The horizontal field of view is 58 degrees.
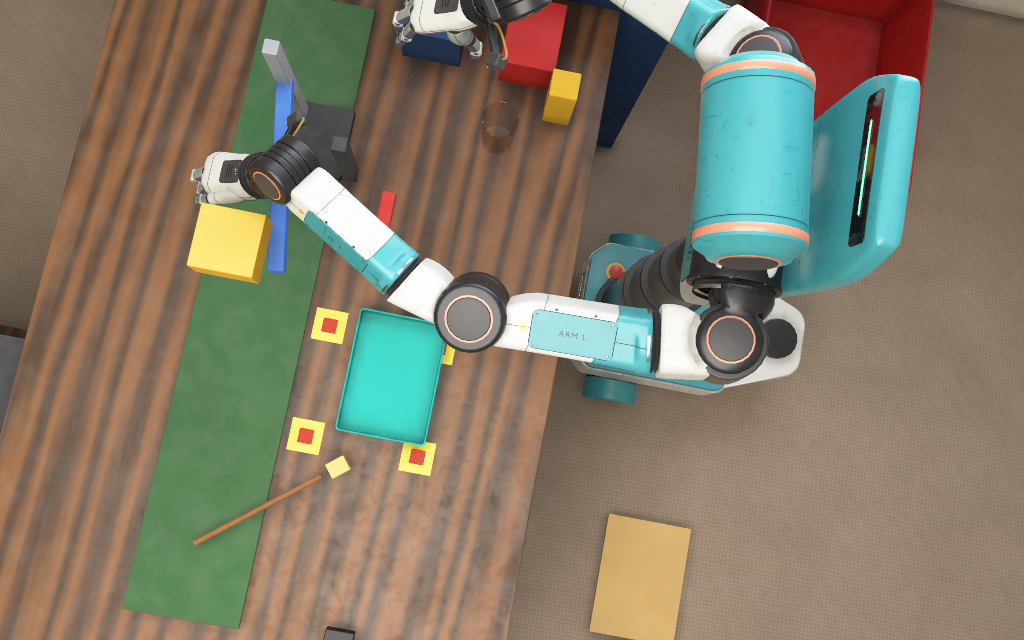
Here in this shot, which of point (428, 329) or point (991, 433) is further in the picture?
point (991, 433)

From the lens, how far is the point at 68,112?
8.000 feet

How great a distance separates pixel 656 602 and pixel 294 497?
114.2cm

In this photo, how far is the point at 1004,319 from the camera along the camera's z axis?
99.68 inches

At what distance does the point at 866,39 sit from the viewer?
260.5cm

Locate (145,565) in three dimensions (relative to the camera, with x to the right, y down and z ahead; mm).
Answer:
(-625, 418, 1563)

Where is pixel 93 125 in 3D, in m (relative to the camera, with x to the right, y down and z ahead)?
(-0.760, -0.353, 1.667)

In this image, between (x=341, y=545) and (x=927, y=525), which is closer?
(x=341, y=545)

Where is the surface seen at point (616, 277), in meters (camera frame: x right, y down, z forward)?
(0.255, -0.104, 2.242)

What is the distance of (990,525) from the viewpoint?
2455 mm

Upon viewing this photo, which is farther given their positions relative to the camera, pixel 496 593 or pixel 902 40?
pixel 902 40

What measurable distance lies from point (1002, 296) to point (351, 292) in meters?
1.870

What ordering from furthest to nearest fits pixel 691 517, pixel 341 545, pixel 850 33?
pixel 850 33
pixel 691 517
pixel 341 545

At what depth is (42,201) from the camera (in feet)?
7.886

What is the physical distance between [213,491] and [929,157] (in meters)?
2.100

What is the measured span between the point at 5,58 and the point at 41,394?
129.7cm

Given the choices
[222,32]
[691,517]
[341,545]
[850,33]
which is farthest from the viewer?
[850,33]

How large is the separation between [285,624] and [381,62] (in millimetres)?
1025

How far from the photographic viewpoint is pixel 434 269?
1.235 m

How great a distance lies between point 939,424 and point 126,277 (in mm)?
2060

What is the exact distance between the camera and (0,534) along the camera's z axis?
1.565 m

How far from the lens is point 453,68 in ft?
5.659

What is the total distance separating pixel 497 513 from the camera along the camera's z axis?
5.326ft
